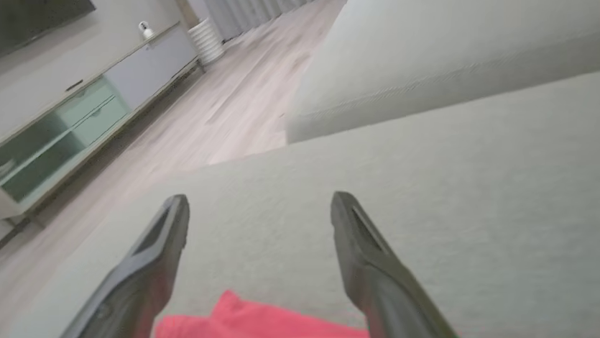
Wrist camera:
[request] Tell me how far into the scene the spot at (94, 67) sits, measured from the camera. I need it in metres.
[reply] about 2.60 m
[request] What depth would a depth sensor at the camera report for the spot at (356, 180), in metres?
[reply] about 0.31 m
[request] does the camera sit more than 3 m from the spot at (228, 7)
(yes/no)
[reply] yes
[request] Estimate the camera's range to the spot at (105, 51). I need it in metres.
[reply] about 2.69 m
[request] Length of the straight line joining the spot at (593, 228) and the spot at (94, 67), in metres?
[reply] about 3.08 m
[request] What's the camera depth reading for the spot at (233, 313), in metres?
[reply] about 0.21 m
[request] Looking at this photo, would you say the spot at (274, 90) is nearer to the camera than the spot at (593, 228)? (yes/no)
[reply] no
